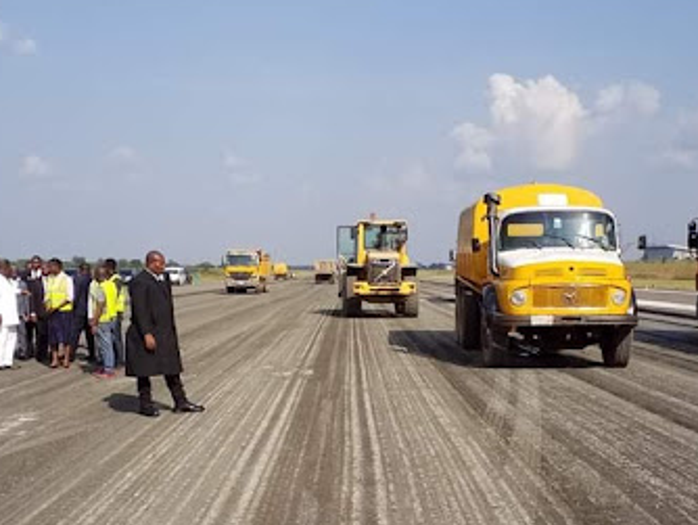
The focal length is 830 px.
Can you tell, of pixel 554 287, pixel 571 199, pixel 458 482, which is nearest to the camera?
pixel 458 482

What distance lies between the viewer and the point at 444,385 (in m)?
11.4

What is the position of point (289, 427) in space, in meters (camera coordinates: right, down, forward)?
(-0.61, 1.71, 8.47)

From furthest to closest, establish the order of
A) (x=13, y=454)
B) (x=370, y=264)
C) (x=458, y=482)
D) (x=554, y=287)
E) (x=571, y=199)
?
(x=370, y=264)
(x=571, y=199)
(x=554, y=287)
(x=13, y=454)
(x=458, y=482)

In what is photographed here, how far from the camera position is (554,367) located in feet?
43.4

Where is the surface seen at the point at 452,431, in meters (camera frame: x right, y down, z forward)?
(1.02, 1.68, 8.12)

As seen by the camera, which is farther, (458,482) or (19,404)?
(19,404)

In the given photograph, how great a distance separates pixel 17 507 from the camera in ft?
18.7

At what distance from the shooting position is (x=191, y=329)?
2281cm

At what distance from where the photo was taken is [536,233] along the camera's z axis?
1354 centimetres

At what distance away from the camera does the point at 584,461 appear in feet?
22.3

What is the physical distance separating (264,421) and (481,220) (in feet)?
26.7

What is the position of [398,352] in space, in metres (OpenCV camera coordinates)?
(0.95, 1.76, 16.04)

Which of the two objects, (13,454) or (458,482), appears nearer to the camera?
(458,482)

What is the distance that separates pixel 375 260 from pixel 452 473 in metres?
19.3

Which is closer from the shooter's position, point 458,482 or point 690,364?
point 458,482

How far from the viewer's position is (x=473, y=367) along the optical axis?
44.2ft

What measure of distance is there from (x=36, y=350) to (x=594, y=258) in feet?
33.0

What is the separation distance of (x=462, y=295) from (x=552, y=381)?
5.37 metres

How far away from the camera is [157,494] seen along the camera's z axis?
599cm

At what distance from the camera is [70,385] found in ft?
39.8

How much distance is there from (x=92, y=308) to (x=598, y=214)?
27.6ft

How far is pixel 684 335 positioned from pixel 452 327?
599cm
